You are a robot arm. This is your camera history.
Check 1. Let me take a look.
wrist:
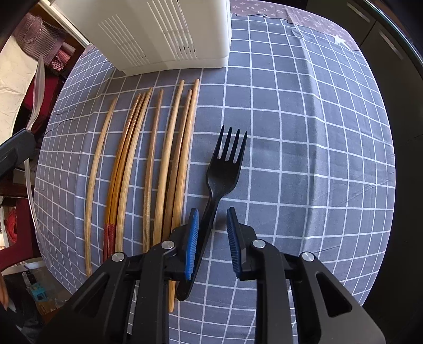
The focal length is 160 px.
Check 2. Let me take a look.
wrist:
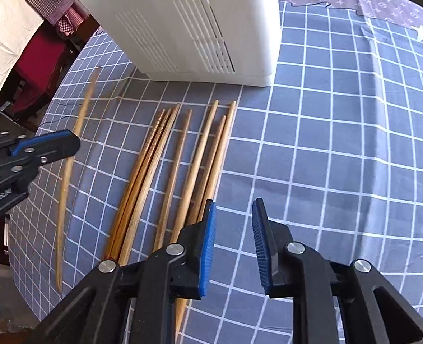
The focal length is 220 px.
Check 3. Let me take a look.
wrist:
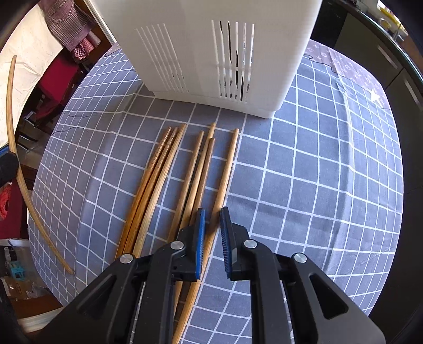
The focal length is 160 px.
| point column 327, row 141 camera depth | 5.2 inches |
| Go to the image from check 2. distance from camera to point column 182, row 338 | 5.5 inches |
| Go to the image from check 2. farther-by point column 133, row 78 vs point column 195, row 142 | 1.9 inches |
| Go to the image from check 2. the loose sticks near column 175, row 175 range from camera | 6.9 inches |
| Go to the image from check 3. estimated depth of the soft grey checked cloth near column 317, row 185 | 4.9 inches |
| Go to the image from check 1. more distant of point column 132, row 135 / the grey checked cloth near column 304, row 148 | point column 132, row 135 |
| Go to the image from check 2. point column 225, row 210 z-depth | 6.2 inches |
